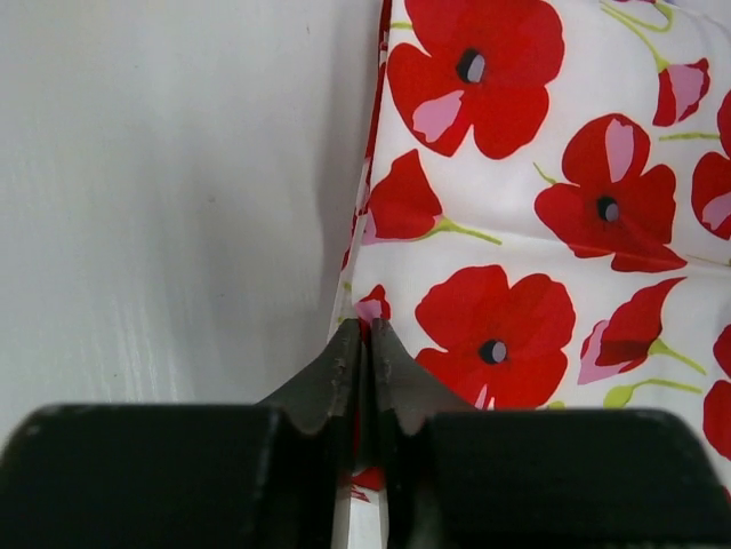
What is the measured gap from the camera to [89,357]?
150 millimetres

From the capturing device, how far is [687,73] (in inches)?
6.29

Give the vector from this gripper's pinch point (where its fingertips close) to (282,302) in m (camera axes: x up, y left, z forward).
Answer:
(0.008, 0.028, 0.012)

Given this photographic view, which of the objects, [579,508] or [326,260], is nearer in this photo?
[579,508]

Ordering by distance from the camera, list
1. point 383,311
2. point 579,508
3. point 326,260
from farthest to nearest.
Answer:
point 326,260
point 383,311
point 579,508

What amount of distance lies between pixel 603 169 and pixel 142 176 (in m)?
0.163

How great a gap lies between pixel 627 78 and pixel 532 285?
0.082 m

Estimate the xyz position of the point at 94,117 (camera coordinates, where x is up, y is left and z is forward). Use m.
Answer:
(0.055, 0.094, 0.153)

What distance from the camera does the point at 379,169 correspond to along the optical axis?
0.143 metres

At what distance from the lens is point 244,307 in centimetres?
15.9

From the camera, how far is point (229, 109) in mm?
161

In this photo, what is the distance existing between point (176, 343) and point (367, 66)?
12.5 centimetres

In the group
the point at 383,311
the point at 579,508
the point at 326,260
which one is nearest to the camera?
the point at 579,508

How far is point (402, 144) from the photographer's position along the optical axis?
0.143 metres

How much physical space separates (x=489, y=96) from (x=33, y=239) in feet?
0.526

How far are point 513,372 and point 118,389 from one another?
136 millimetres

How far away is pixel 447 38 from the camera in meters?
0.145

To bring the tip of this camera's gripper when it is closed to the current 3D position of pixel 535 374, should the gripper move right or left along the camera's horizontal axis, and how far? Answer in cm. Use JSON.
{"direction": "right", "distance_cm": 6.2}

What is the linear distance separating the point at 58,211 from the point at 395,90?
0.394 ft

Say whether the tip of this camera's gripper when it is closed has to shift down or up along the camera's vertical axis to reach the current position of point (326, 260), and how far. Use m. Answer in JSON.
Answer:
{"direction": "up", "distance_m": 0.023}

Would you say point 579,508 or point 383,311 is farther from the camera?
point 383,311

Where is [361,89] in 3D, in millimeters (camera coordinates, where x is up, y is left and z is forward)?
(71, 1, 170)

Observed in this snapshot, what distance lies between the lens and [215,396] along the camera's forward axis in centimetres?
15.6

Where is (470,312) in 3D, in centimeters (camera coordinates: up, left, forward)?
(-1.3, -3.5, 14.9)

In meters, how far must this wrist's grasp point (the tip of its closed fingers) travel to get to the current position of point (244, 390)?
0.048

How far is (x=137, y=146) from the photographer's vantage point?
0.155m
